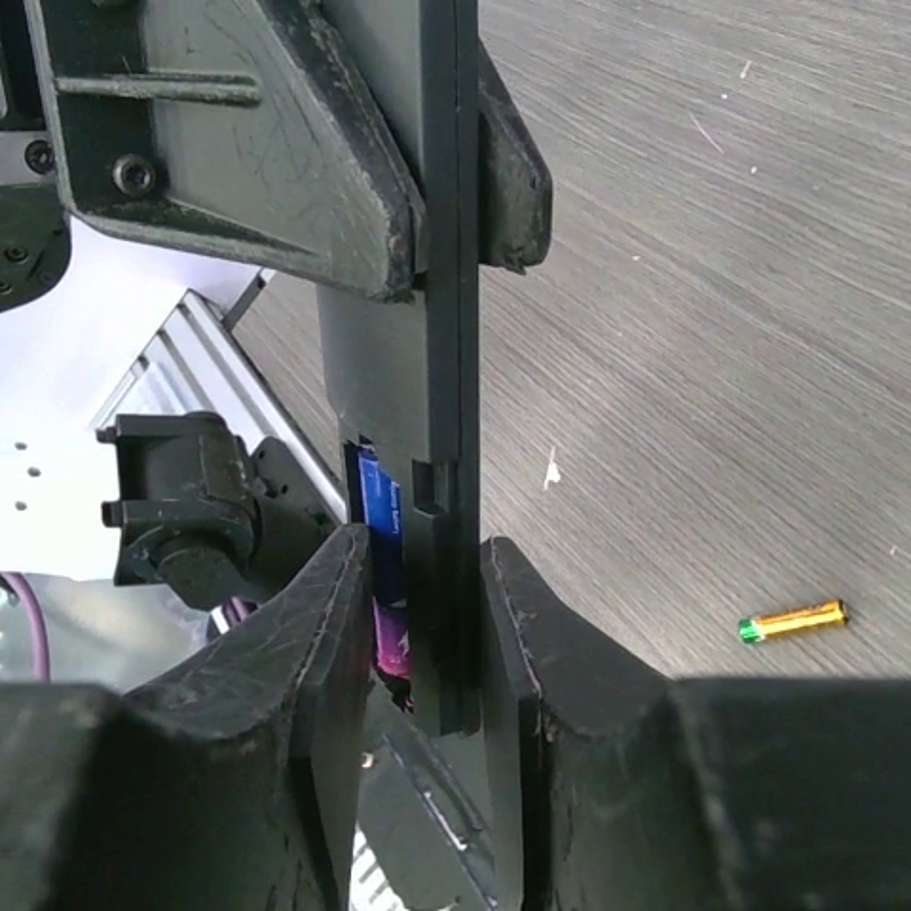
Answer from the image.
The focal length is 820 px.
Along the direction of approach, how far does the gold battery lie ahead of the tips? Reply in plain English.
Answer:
Looking down the gripper's axis, the fingertips are behind the gold battery by 3.2 inches.
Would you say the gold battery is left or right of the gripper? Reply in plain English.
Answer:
The lateral correction needed for the gold battery is to the right.
